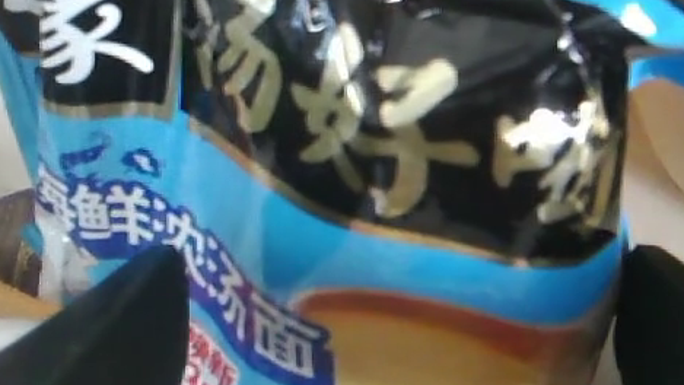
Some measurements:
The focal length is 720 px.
### you're the gripper. is the blue packet located at (353,162) less than 0.08 meters from your fingertips? Reply YES or NO.
YES.

